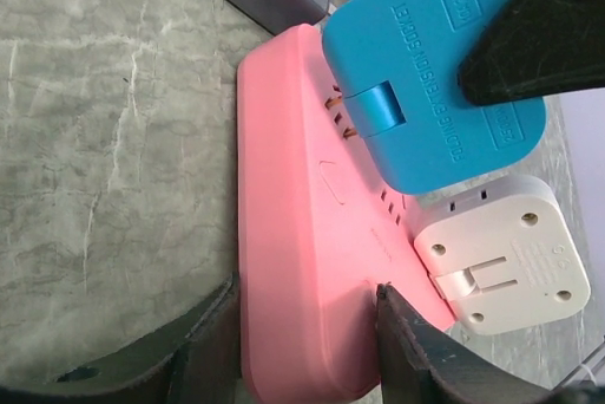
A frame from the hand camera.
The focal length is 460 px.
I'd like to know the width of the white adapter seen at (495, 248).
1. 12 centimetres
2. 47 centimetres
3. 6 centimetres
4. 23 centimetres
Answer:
3. 6 centimetres
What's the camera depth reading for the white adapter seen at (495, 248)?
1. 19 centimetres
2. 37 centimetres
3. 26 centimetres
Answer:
1. 19 centimetres
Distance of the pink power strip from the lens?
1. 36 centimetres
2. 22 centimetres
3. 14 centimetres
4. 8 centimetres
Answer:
3. 14 centimetres
